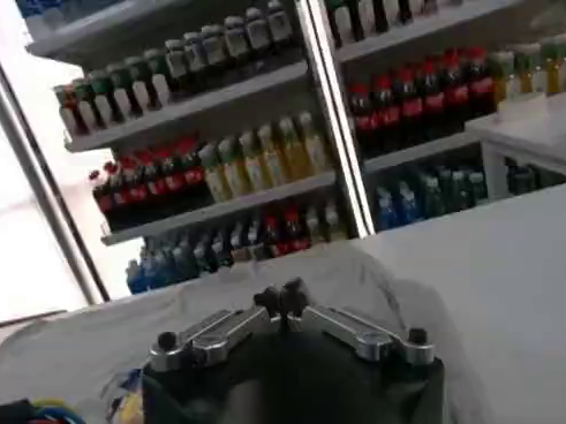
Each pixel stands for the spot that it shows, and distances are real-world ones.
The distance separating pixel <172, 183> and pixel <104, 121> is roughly thirty-two centimetres.
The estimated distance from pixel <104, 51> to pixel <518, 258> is one hundred fifty-nine centimetres.
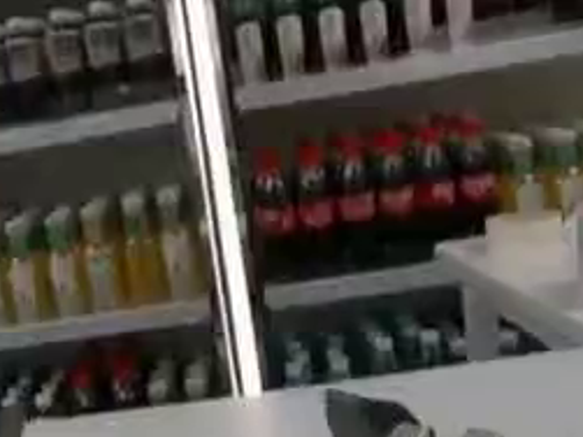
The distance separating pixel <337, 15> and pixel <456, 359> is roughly sixty-four centimetres.
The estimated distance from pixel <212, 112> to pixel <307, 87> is twenty-two centimetres.
